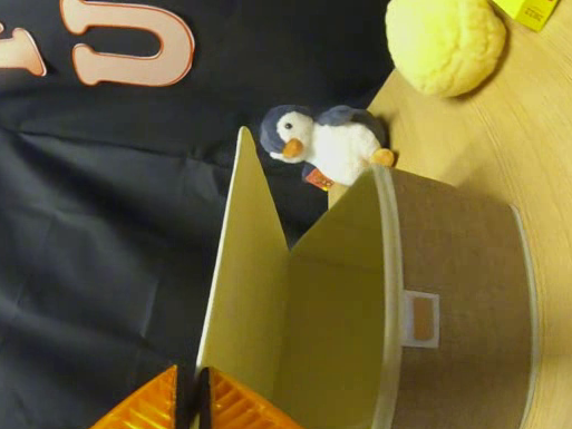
Give me the range from the camera to the black cloth at pixel (96, 168).
Approx. 38.3 inches
Guess how far point (144, 306) is from the lens.
Approx. 29.6 inches
How far away from the viewer does point (454, 270) sit?
Approx. 9.0 inches
How much farther than point (354, 32) is point (49, 99) from the camera?
Approx. 9.6 inches
From where this photo was taken, how far away is point (118, 158)?
Approx. 39.2 inches
What's the distance to point (7, 192) from the camera position?
Approx. 33.0 inches
Depth estimate for point (84, 273), please.
Approx. 29.9 inches
